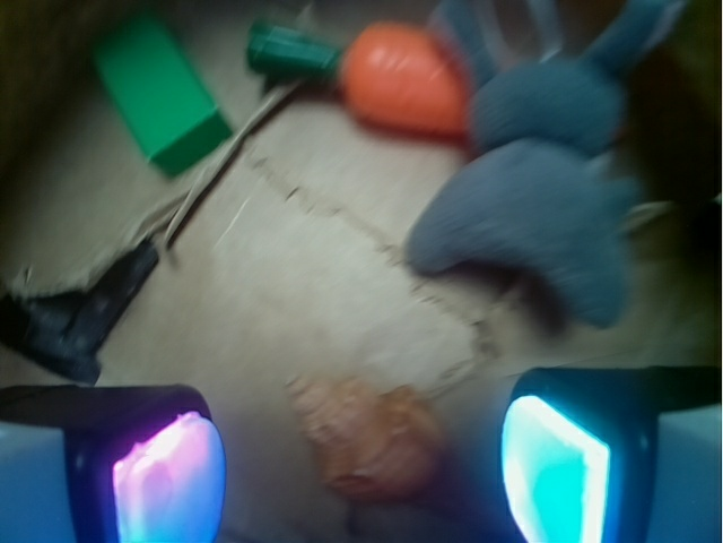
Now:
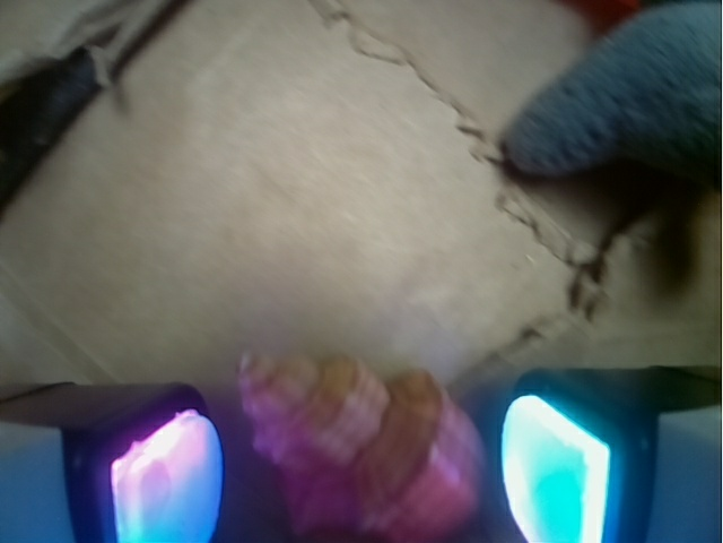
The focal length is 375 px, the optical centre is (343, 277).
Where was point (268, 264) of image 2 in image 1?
[270, 349]
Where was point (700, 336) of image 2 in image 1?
[592, 361]
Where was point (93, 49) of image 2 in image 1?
[154, 237]
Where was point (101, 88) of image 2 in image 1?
[161, 257]
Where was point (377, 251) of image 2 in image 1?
[337, 333]
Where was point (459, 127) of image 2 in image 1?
[378, 246]
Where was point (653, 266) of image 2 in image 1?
[534, 316]
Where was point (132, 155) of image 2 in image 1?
[184, 294]
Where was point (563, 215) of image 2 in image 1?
[458, 291]
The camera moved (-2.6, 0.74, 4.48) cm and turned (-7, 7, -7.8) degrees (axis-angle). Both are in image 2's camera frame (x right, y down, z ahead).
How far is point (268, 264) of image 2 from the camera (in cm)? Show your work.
Same point in image 1: (270, 349)
Lens distortion: small
Corrected for the turn = (270, 349) rotated by (7, -7, 7.8) degrees = (216, 290)
Disparity in x = 216 - 268 = -52 px
Pixels from centre = 216 - 343 = -127 px
Depth = (focal length * move right - pixels from centre * move ahead) / disparity = (375 * (-2.6) - (-127) * 4.48) / (-52) = (-975 - (-568.96)) / (-52) = -406.04 / (-52) = 7.8 cm
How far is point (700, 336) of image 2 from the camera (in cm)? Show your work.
Same point in image 1: (592, 361)
Lens distortion: too large to triangulate
Estimated depth ~ 8.3 cm
